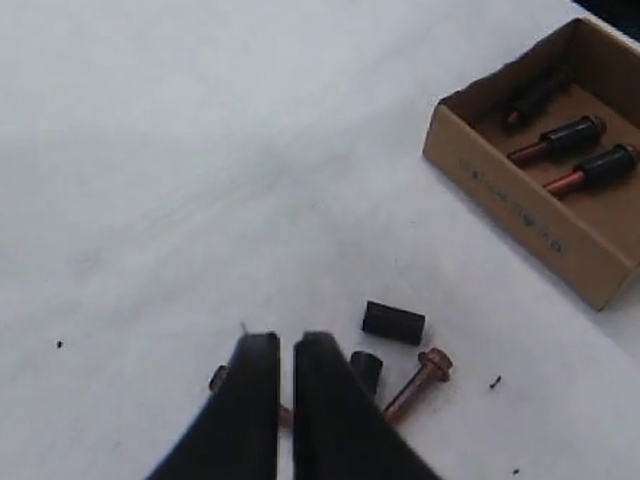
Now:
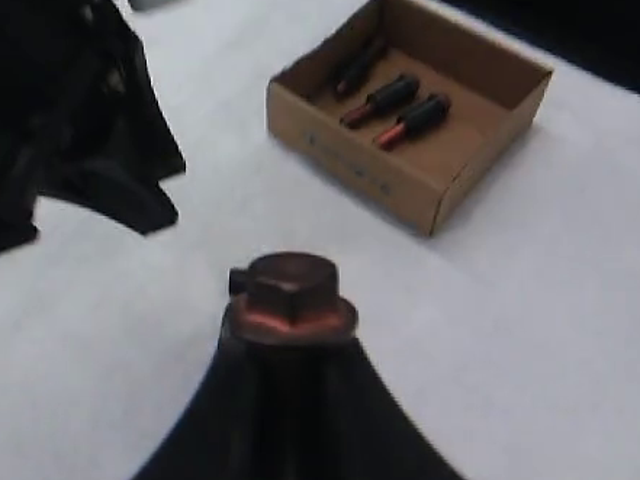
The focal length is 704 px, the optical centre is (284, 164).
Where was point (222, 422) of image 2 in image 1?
on the gripper
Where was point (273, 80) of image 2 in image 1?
[442, 102]
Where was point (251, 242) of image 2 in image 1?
[392, 275]
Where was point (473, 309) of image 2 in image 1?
out of view
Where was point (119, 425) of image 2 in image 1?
hidden
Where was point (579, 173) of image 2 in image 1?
out of view
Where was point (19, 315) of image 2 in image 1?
[137, 306]
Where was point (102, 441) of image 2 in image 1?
hidden
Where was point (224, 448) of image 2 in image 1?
on the gripper
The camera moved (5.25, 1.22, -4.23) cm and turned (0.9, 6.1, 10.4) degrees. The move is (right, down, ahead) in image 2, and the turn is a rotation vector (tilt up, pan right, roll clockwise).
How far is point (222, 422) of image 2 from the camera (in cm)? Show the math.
Match in image 1: it moves with the camera, so can't triangulate
Depth by eye ≈ 8.2 cm
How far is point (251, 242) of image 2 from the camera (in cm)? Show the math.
Match in image 1: (392, 275)
Lens distortion: small
With the camera's turn undone = (392, 275) rotated by (-0.9, -6.1, -10.4) degrees = (336, 271)
Parallax in x = 336 − 251 = 85 px
Pixels from centre = 336 − 284 = 52 px
Depth = (focal length × move right − pixels from centre × move ahead) ÷ parallax = (704 × 5.25 − 52 × (-4.23)) ÷ 85 = (3696 − (-219.96)) ÷ 85 = 3915.96 ÷ 85 = 46.1 cm
